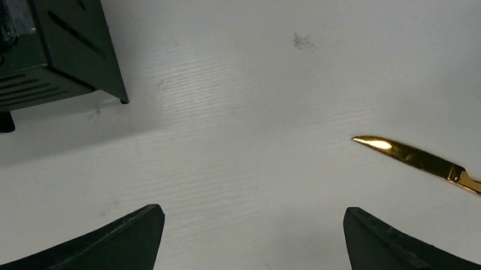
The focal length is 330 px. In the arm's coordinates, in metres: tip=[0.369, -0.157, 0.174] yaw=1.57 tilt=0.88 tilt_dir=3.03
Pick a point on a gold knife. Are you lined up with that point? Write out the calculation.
Gold knife: pixel (413, 157)
Going straight down, the gripper lands at: (237, 192)
Gap right in the image ≈ 0.169 m
Gap up in the image ≈ 0.034 m
Image right, in the arm's axes = (cos(yaw), sin(yaw)) = (cos(1.57), sin(1.57)) = (0.001, 1.000)
Image up, in the arm's axes = (-sin(yaw), cos(yaw)) = (-1.000, 0.001)
Move = gap right * image right + gap up * image up = 0.169 * (0.001, 1.000) + 0.034 * (-1.000, 0.001) = (-0.034, 0.169) m
Target = tip + move = (0.369, -0.157) + (-0.034, 0.169) = (0.335, 0.012) m
Distance to move = sqrt((-0.034)^2 + 0.169^2) = 0.172 m
Lined up (within 0.02 m)? 0.172 >= 0.02, so no
